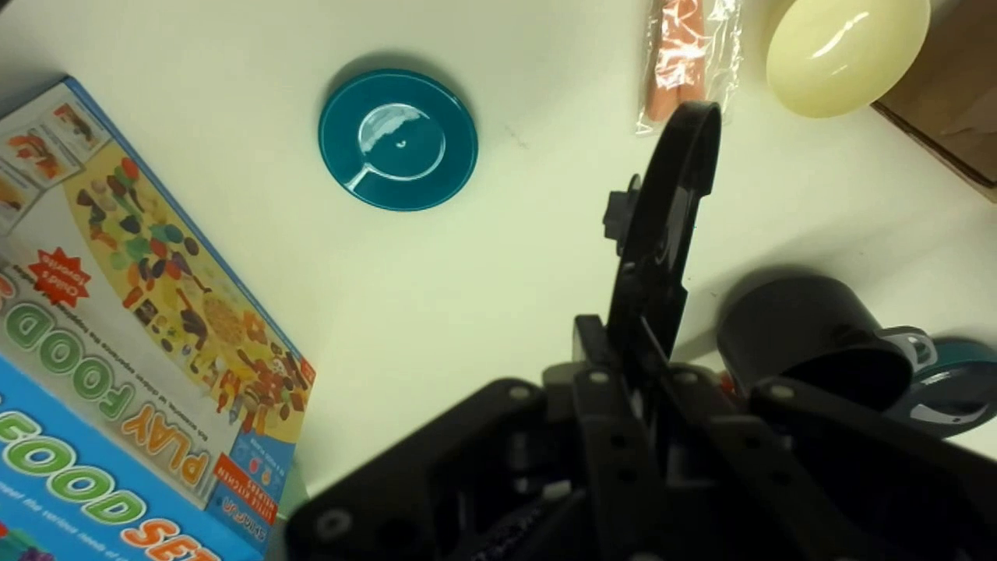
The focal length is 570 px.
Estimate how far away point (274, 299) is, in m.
0.45
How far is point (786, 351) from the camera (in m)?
0.39
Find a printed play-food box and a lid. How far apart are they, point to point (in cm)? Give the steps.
Printed play-food box: pixel (140, 333), depth ≈ 32.7 cm
Lid: pixel (396, 125), depth ≈ 35.3 cm
Gap in the image plane ≈ 18.9 cm
Depth gap = 35.3 - 32.7 = 2.6 cm
Total distance = √(gap in the image plane² + depth gap²) = √(18.9² + 2.6²) = 19.1 cm
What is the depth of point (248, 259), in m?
0.42
